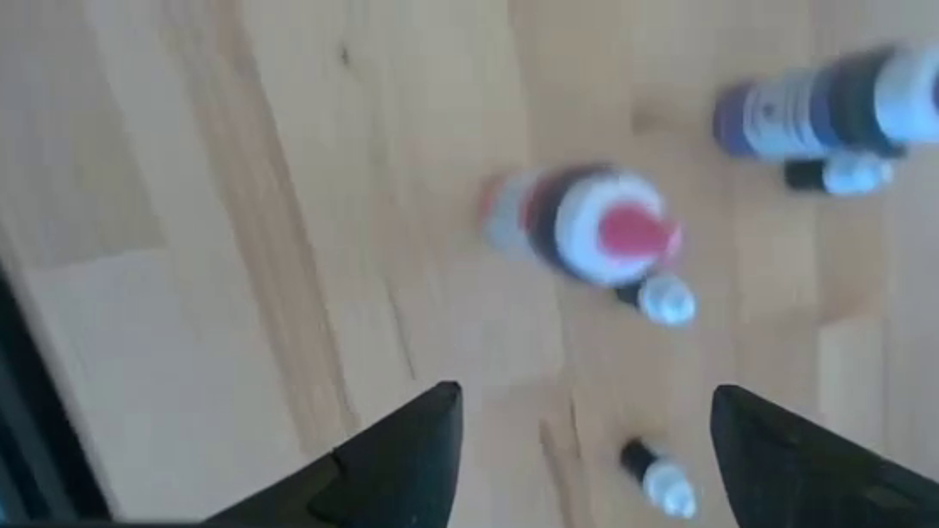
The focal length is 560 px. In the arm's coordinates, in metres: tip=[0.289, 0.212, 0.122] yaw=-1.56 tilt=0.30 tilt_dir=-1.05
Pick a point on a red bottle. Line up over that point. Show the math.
Red bottle: at (578, 219)
Where the gripper would land: (475, 284)
Gap right in the image: about 0.010 m
Gap up in the image: about 0.033 m
Image right, in the arm's axes = (cos(yaw), sin(yaw)) = (cos(-1.56), sin(-1.56)) = (0.011, -1.000)
Image up, in the arm's axes = (-sin(yaw), cos(yaw)) = (1.000, 0.011)
Move = gap right * image right + gap up * image up = 0.010 * (0.011, -1.000) + 0.033 * (1.000, 0.011) = (0.033, -0.010) m
Goal = tip + move = (0.289, 0.212) + (0.033, -0.010) = (0.322, 0.202) m
Distance to move = sqrt(0.033^2 + (-0.010)^2) = 0.034 m
Lined up before the move (within 0.02 m)? 0.034 >= 0.02, so no
